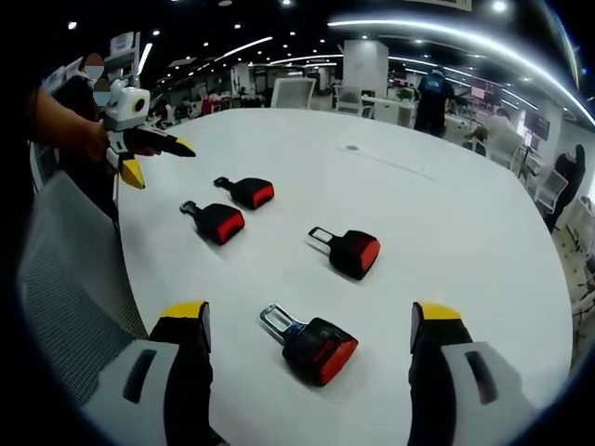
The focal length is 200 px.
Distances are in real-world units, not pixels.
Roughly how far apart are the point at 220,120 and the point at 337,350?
149.6cm

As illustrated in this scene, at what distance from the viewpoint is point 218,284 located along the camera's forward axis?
0.208 meters

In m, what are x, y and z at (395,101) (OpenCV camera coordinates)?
(1.550, -1.974, 2.605)

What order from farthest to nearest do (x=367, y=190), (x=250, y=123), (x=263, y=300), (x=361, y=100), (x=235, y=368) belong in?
(x=361, y=100)
(x=250, y=123)
(x=367, y=190)
(x=263, y=300)
(x=235, y=368)

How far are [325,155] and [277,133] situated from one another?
319mm

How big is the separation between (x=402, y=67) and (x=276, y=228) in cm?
642.4

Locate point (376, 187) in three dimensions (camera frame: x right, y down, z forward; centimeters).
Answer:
(14.4, -6.3, 36.7)

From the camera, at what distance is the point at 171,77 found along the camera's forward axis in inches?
162.78

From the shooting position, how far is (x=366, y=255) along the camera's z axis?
0.673ft

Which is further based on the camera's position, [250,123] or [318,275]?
[250,123]

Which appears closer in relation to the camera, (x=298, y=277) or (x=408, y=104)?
(x=298, y=277)

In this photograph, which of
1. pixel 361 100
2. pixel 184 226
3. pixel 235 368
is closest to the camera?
pixel 235 368

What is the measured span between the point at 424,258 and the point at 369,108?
3.403 m

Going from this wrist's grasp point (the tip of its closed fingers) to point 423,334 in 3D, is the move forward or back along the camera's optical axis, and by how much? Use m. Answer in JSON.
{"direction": "back", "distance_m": 0.056}

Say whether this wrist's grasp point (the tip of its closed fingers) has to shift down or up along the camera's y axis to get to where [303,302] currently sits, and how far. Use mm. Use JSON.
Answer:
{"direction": "down", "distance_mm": 25}

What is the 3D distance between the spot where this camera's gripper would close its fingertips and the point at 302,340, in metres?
0.038

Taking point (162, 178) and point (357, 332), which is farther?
point (162, 178)

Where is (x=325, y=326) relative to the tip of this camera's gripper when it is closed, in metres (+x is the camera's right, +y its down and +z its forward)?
(0.015, 0.027, 0.019)

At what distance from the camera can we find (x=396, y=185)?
1.225ft

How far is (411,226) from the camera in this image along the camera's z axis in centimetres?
27.4

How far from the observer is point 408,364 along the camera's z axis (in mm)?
125

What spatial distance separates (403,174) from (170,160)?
778mm

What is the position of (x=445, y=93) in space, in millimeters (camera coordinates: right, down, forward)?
(1871, -1652, 1652)

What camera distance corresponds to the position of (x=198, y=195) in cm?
37.1

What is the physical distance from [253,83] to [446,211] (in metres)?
7.072

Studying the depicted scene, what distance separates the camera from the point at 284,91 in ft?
4.559

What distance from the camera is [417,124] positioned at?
2164 millimetres
